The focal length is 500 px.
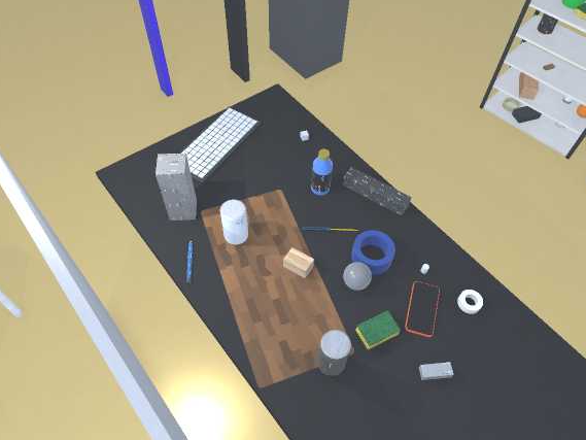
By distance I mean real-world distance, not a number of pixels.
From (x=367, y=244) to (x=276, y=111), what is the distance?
0.579m

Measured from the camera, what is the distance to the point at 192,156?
4.945 ft

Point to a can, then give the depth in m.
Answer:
(334, 352), 1.054 m

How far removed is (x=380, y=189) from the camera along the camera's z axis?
1414mm

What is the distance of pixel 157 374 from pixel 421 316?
3.686ft

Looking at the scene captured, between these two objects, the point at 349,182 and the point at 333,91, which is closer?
the point at 349,182

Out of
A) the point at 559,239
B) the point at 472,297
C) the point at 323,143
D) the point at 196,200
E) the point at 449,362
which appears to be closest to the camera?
the point at 449,362

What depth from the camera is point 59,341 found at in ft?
6.435

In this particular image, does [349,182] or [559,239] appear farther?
[559,239]

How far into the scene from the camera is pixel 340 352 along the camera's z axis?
3.460 feet

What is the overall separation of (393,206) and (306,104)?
150.9cm

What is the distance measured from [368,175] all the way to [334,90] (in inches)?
60.49

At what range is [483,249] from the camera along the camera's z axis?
7.382 ft

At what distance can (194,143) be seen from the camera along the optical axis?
154.0cm

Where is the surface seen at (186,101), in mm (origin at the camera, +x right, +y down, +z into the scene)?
(-584, -653, 2763)

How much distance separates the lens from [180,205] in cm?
133.7

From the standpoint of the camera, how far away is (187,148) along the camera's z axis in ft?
4.998

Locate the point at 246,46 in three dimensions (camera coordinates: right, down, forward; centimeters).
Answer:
(-24.8, -92.8, 268.4)

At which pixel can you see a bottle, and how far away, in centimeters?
(321, 173), 137.6 centimeters
